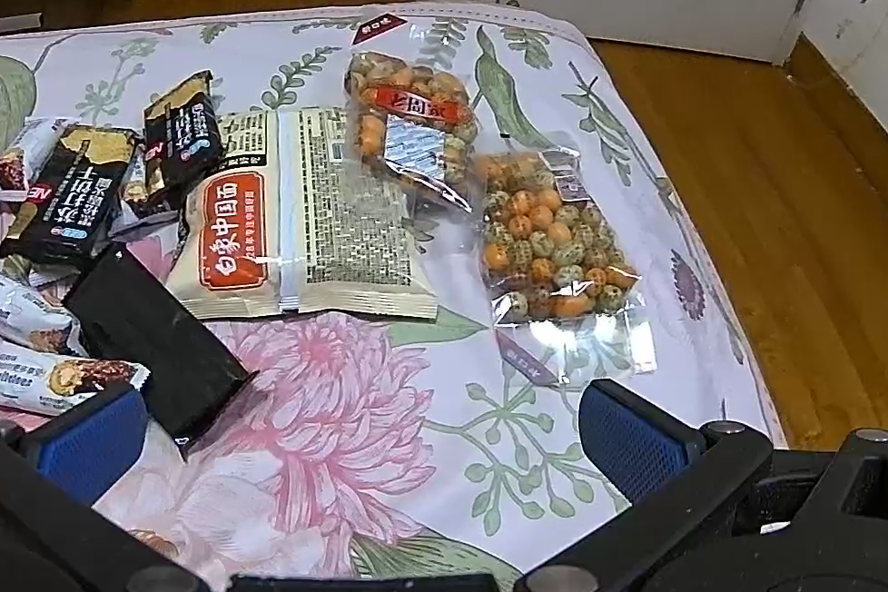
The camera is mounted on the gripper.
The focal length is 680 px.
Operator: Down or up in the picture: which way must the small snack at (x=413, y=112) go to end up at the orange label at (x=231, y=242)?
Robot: Down
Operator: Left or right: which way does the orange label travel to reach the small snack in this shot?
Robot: Right
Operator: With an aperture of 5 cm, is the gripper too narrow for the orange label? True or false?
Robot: False
